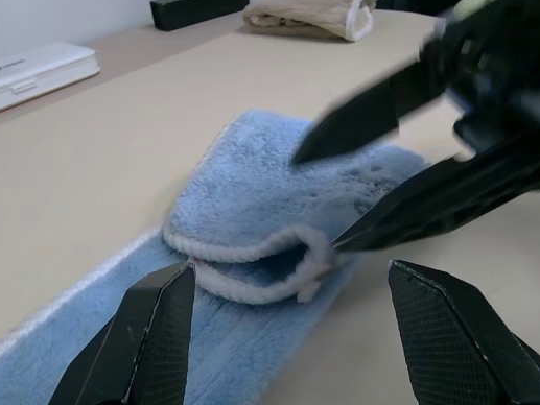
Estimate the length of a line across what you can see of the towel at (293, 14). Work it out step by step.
Actual size ≈ 16.7 cm
Edge pixels: (243, 14), (372, 14)
Size in pixels = 372 - 243 = 129 px
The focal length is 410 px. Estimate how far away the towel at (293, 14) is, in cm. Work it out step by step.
Distance from the camera = focal length × actual size / size in pixels = 410 × 16.7 / 129 = 53.1 cm
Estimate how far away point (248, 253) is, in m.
0.19
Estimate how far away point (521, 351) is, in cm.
6.4
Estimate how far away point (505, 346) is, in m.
0.07
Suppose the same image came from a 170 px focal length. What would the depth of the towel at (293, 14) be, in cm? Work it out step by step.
Distance from the camera = focal length × actual size / size in pixels = 170 × 16.7 / 129 = 22.0 cm
